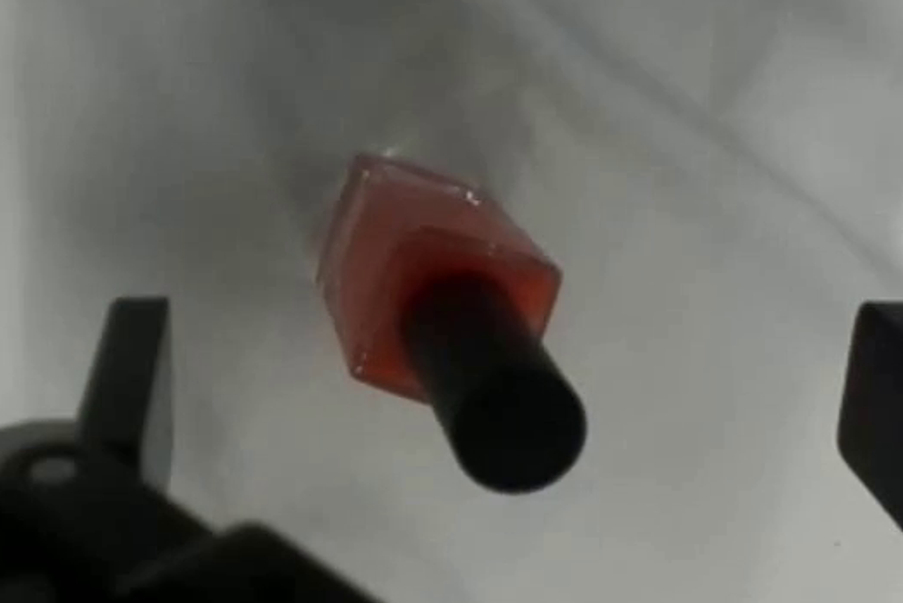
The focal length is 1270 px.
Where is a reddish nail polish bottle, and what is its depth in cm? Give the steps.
Position in the image: (441, 282)
Opposite edges: (394, 392), (529, 236)
Apparent size = √((529 − 394)² + (392 − 236)²) = 206 px
True size ≈ 3.1 cm
Distance from the camera = focal length × true size / apparent size = 1270 × 3.1 / 206 = 19.1 cm
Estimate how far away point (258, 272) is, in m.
0.233
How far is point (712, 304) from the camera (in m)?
0.243
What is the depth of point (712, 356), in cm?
24.5
